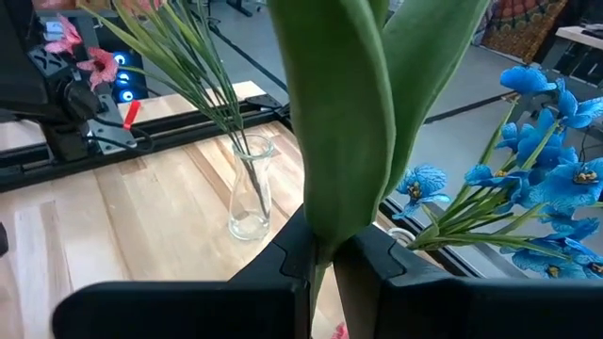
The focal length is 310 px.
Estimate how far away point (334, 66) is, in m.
0.07
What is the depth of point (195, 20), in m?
0.23
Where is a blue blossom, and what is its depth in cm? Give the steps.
Position in the image: (524, 79)
Opposite edges: (528, 67), (528, 92)
Size in pixels = 92 - 67 = 25 px
Real size ≈ 1.8 cm
Depth = focal length · real size / size in pixels = 310 · 1.8 / 25 = 22.3 cm
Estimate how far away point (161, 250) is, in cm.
38.6
